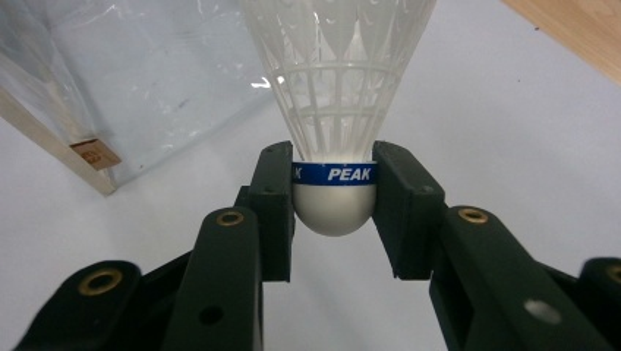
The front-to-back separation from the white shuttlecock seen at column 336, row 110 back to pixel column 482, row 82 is 17 cm.
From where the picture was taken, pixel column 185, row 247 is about 23 cm away.
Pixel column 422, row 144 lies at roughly 24 cm from the camera.
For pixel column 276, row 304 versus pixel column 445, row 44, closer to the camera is pixel column 276, row 304.
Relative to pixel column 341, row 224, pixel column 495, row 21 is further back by 18 cm.
